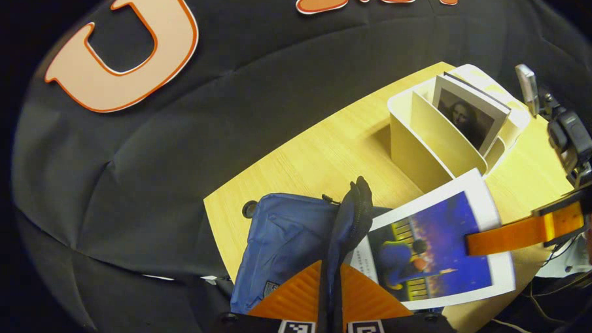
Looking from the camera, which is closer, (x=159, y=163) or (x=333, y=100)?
(x=159, y=163)

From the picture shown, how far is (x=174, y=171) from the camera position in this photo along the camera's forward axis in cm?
48.6

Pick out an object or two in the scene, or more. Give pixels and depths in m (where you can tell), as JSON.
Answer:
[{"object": "blue schoolbag", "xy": [284, 237], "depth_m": 0.372}, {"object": "bookshelf", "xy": [422, 136]}]

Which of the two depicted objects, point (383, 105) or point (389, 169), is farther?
point (383, 105)

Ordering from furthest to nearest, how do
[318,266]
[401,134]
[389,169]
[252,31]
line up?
[389,169]
[401,134]
[252,31]
[318,266]

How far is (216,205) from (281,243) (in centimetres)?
32.8

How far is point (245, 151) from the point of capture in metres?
0.577

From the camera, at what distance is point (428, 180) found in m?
0.364

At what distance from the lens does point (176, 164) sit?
0.472 meters

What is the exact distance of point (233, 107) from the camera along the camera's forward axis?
432 millimetres

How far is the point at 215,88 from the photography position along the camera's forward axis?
0.370 meters

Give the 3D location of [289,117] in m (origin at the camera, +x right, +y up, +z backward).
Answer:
(-0.020, 0.151, -0.551)

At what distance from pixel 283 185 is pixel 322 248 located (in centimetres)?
25.5

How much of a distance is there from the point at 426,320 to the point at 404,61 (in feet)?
2.481

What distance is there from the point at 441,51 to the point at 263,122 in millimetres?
771

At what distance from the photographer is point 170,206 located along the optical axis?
541 mm

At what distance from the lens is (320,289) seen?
0.095 metres

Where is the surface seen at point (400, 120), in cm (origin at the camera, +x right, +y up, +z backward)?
(19.1, 10.2, -34.4)
